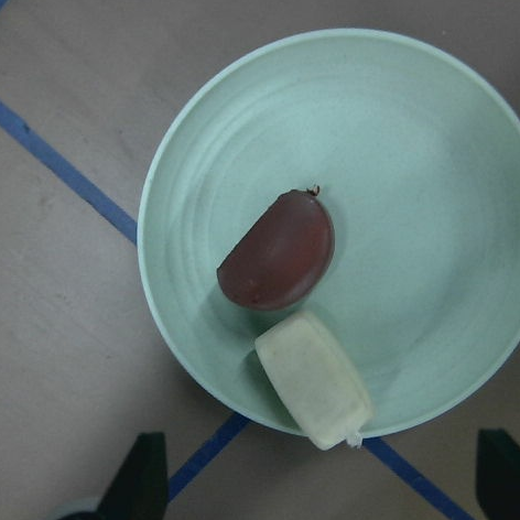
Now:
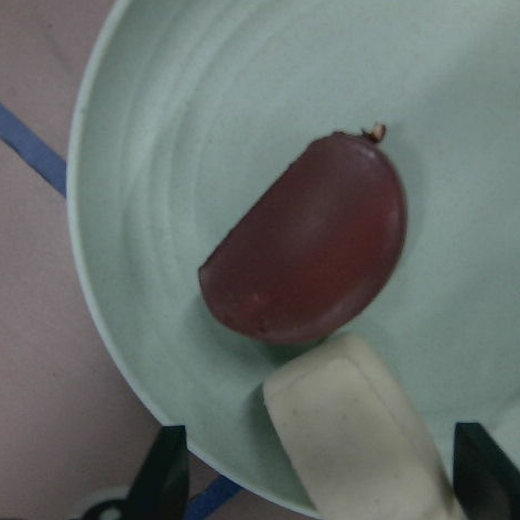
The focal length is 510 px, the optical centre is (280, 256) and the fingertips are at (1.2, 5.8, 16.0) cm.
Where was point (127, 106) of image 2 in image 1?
[172, 178]
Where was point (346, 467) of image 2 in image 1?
[306, 382]
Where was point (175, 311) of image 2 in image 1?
[195, 304]
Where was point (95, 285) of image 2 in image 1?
[150, 285]
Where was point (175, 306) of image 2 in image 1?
[195, 301]
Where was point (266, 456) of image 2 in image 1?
[256, 396]
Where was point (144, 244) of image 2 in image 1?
[178, 261]
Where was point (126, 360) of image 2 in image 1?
[168, 333]
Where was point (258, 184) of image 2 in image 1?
[247, 223]
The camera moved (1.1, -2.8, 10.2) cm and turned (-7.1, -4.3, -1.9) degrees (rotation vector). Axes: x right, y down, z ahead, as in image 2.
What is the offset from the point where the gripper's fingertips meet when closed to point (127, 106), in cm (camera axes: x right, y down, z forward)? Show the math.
Same point in image 1: (172, 178)
Lens distortion: small
With the camera's turn undone = (172, 178) rotated by (7.1, 4.3, 1.9) degrees = (213, 110)
Shift in x = 213 - 127 = 86 px
Pixels from centre = 213 - 280 = -67 px
Depth = (focal length * move right - pixels from centre * move ahead) / shift = (510 * 1.1 - (-67) * 10.2) / 86 = (561 - (-683.4)) / 86 = 1244.4 / 86 = 14.5 cm
Right of the camera = (x - centre x) * depth / focal length = (127 - 280) * 14.5 / 510 = -4.3 cm
Down from the camera = (y - centre y) * depth / focal length = (106 - 256) * 14.5 / 510 = -4.3 cm
From the fingertips = (right, down, depth) - fingertips = (-4.3, -4.3, 14.5) - (1.2, 5.8, 16.0) = (-5.5, -10.1, -1.5) cm
Would closing now pinch that exact spot? no
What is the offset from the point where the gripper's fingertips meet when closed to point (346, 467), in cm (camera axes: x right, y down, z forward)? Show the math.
Same point in image 1: (306, 382)
Lens distortion: small
With the camera's turn undone = (306, 382) rotated by (7.1, 4.3, 1.9) degrees = (341, 319)
Shift in y = 319 - 467 = -148 px
Pixels from centre = 319 - 256 = 63 px
Depth = (focal length * move down - pixels from centre * move ahead) / shift = (510 * (-2.8) - 63 * 10.2) / (-148) = (-1428 - 642.6) / (-148) = -2070.6 / (-148) = 14.0 cm
Right of the camera = (x - centre x) * depth / focal length = (346 - 280) * 14.0 / 510 = 1.8 cm
Down from the camera = (y - centre y) * depth / focal length = (467 - 256) * 14.0 / 510 = 5.8 cm
From the fingertips = (right, down, depth) - fingertips = (1.8, 5.8, 14.0) - (1.2, 5.8, 16.0) = (0.6, 0.0, -2.0) cm
Would closing now pinch that exact spot? yes
